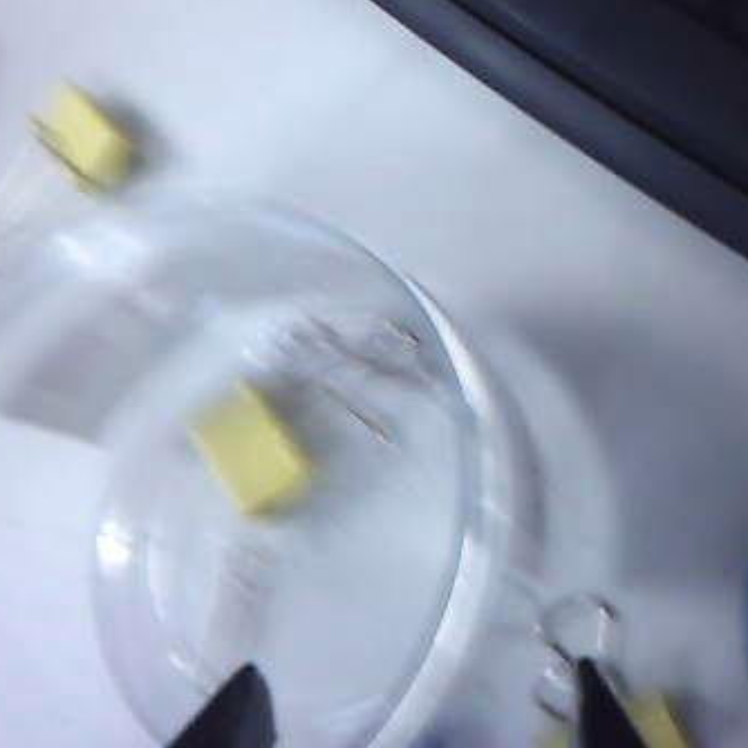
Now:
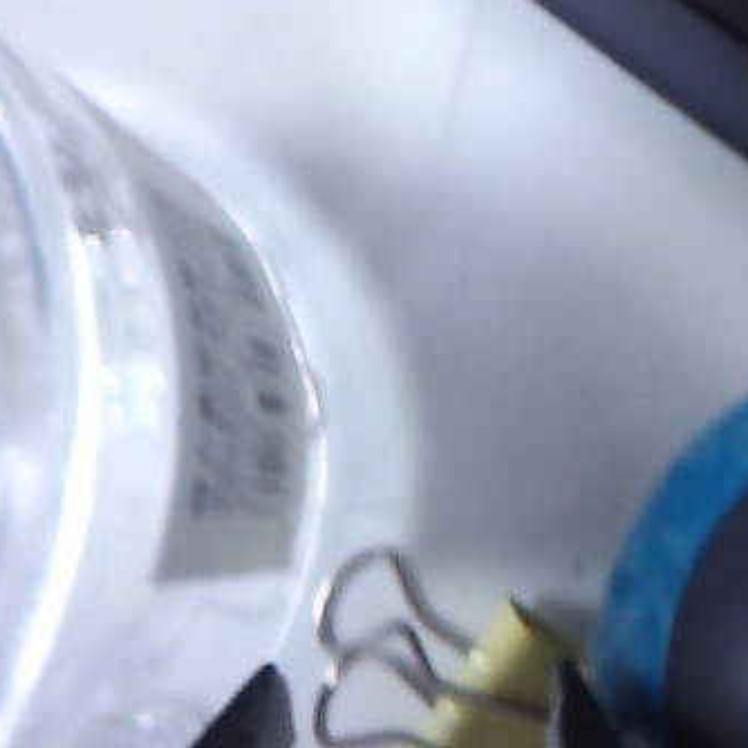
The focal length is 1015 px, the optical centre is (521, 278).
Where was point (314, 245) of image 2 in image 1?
[536, 375]
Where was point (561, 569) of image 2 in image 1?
[719, 585]
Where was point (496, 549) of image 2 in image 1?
[674, 573]
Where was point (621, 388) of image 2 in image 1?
out of view
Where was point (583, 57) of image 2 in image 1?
[707, 243]
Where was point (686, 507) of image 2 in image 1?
out of view
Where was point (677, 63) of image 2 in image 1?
out of view
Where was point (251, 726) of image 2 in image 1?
on the gripper
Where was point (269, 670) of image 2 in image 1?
on the gripper
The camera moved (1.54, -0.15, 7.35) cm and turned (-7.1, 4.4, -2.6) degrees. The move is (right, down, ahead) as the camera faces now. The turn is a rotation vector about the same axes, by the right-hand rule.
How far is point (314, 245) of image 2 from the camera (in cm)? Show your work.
Match in image 1: (536, 375)
Lens distortion: small
Corrected for the turn = (536, 375) rotated by (7.1, -4.4, 2.6) degrees = (456, 248)
Shift in x = 456 − 314 = 142 px
Pixels from centre = 456 − 521 = -65 px
Depth = (focal length × move right − pixels from centre × move ahead) / shift = (1015 × 1.54 − (-65) × 7.35) / 142 = (1563.1 − (-477.75)) / 142 = 2040.85 / 142 = 14.4 cm
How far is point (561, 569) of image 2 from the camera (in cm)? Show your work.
Match in image 1: (719, 585)
Lens distortion: small
Corrected for the turn = (719, 585) rotated by (7.1, -4.4, 2.6) degrees = (624, 456)
Shift in y = 456 − 569 = -113 px
Pixels from centre = 456 − 278 = 178 px
Depth = (focal length × move down − pixels from centre × move ahead) / shift = (1015 × (-0.15) − 178 × 7.35) / (-113) = (-152.25 − 1308.3) / (-113) = -1460.55 / (-113) = 12.9 cm
